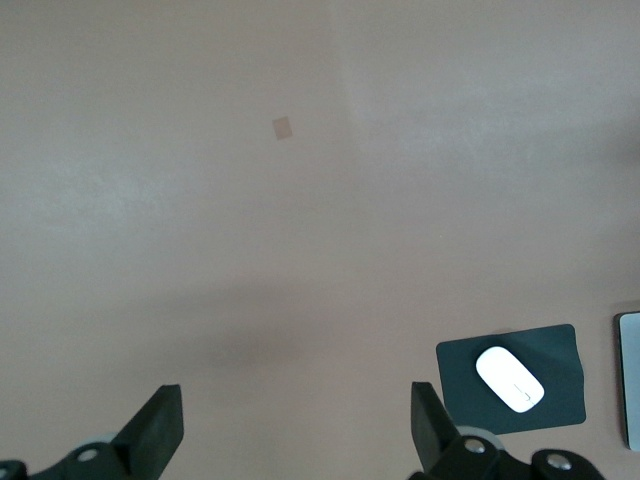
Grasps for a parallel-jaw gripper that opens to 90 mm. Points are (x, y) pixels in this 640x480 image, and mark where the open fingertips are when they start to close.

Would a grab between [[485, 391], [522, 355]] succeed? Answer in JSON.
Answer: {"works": true}

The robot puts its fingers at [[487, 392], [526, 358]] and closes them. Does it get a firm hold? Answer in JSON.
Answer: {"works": true}

